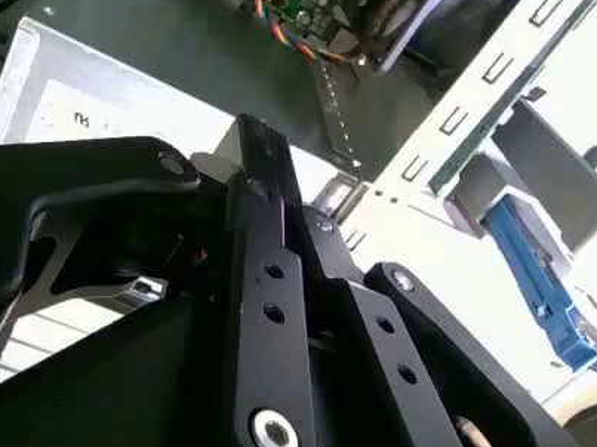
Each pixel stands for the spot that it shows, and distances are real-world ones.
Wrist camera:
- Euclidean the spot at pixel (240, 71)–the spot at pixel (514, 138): 195 millimeters.
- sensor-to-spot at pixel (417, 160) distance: 215 millimeters.
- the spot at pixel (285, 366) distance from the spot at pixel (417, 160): 153 millimeters.
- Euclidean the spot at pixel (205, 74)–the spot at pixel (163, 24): 40 millimeters.
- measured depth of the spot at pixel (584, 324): 319 millimeters.
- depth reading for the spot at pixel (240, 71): 256 millimeters.
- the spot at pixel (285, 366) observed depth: 74 millimeters.
